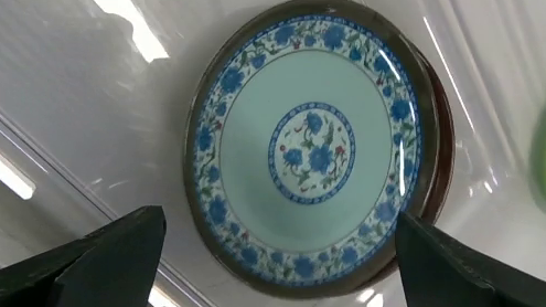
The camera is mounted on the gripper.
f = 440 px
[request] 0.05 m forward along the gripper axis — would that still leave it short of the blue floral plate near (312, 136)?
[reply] yes
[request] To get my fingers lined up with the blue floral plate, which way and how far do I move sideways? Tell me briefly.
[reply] 0.015 m right, approximately.
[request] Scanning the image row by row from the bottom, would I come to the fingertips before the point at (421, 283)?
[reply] No.
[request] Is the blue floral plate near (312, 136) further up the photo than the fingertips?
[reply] Yes.
